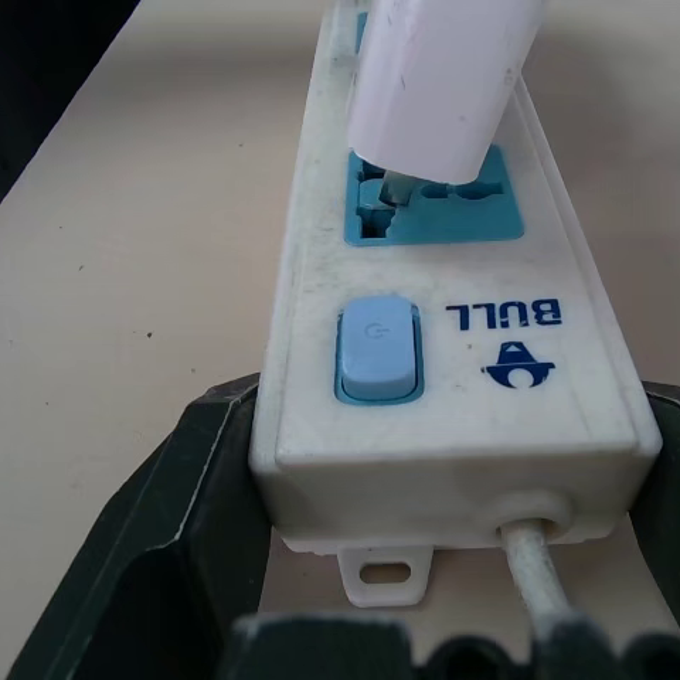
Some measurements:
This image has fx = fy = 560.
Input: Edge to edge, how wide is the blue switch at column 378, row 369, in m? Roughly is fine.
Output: 0.01 m
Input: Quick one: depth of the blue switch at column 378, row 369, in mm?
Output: 75 mm
